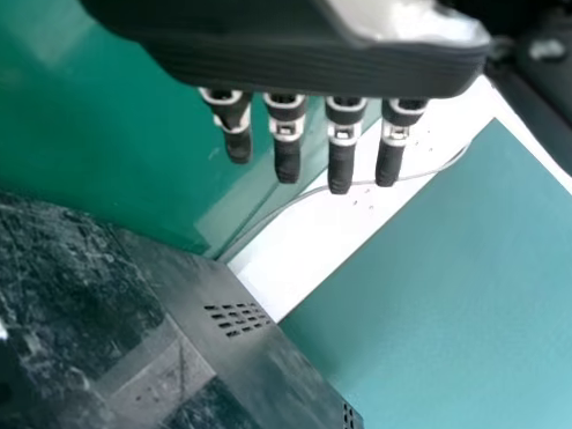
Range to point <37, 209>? I'd estimate 228 mm.
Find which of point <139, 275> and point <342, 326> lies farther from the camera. That's point <342, 326>.
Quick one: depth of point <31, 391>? I'd estimate 131 mm.
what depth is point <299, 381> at It's about 401 mm away.
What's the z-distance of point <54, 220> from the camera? Approximately 236 mm.
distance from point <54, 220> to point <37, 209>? About 12 mm apart.
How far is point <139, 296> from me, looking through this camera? Somewhere near 255 mm.
